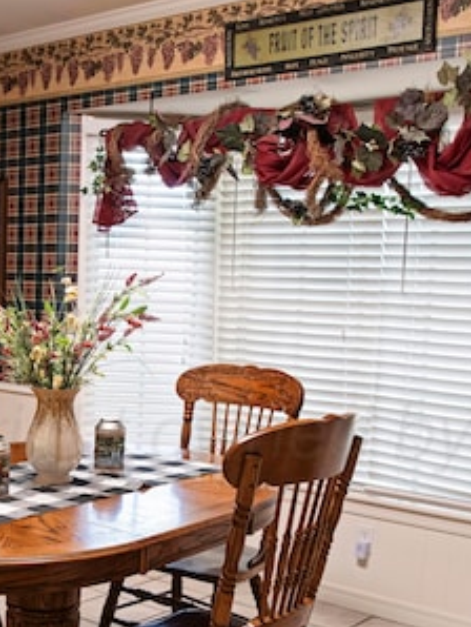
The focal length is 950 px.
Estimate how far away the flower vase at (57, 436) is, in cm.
264.3
